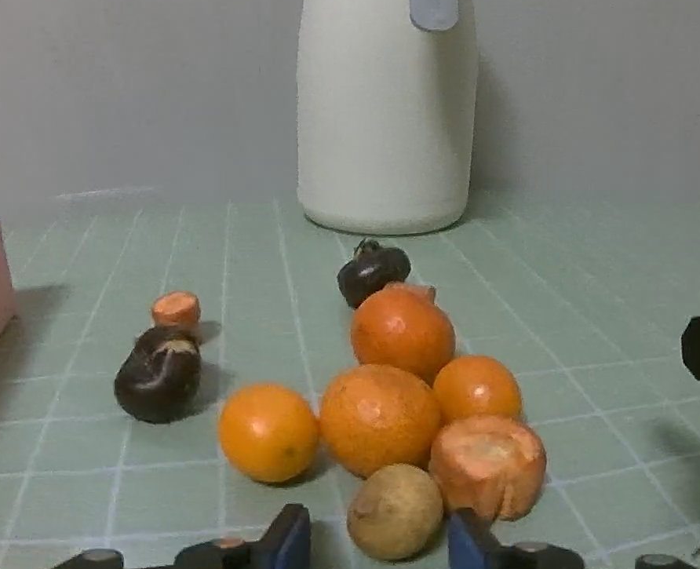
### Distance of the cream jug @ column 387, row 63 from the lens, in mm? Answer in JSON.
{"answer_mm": 352}

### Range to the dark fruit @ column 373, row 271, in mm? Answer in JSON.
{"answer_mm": 286}

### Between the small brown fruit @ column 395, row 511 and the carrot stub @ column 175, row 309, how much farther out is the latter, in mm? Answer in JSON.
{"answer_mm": 112}

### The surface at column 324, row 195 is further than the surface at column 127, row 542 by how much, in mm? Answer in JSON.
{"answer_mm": 249}

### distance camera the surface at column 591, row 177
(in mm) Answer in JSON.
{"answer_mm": 568}

